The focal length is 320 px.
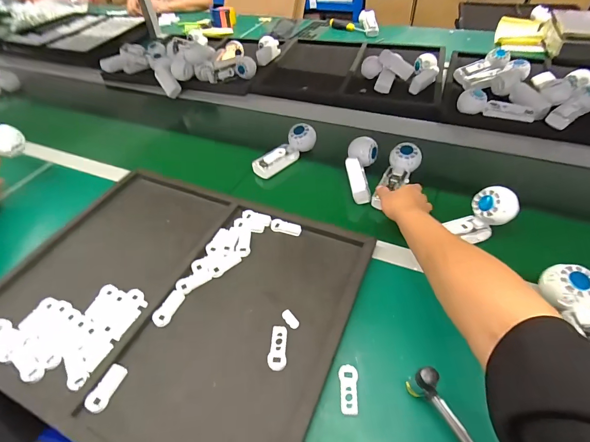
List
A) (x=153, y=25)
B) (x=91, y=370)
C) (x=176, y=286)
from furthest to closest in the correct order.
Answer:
(x=153, y=25), (x=176, y=286), (x=91, y=370)

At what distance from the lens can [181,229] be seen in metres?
0.584

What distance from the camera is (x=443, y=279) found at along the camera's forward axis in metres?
0.366

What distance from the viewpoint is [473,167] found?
2.332 feet

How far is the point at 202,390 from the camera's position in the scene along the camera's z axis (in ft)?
1.345

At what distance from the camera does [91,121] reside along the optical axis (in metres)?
0.818

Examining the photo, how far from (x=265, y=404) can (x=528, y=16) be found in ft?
5.959

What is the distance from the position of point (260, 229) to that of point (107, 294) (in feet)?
0.878

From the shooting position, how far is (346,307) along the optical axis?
0.466 meters

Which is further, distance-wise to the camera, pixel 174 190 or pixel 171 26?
pixel 171 26

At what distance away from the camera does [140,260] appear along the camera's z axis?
1.794 feet

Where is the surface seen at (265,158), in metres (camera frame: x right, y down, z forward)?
(-0.065, -0.138, 0.702)

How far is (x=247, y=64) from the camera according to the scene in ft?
3.196

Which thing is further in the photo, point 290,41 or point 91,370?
point 290,41

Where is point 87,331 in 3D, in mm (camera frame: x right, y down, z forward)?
(-304, 162, 467)

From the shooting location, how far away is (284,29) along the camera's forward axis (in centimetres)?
131.2

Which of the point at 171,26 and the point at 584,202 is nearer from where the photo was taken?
the point at 584,202

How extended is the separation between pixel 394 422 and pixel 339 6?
2794 mm

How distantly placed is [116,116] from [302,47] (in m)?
0.710

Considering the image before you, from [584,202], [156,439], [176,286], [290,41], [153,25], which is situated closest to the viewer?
[156,439]

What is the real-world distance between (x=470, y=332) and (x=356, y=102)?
2.503 feet

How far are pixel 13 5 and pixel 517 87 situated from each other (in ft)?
7.925

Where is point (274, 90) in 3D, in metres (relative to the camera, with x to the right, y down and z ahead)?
(-0.063, -0.391, 0.959)
